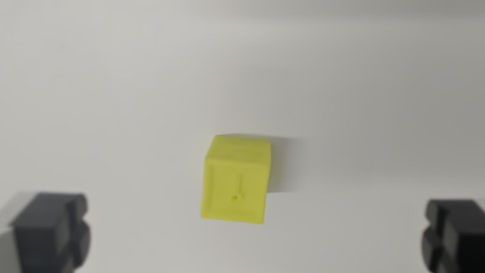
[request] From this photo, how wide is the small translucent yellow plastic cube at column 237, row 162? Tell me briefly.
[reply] 5.2 centimeters
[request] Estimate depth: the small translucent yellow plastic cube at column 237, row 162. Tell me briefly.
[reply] Estimated at 35.0 centimeters.
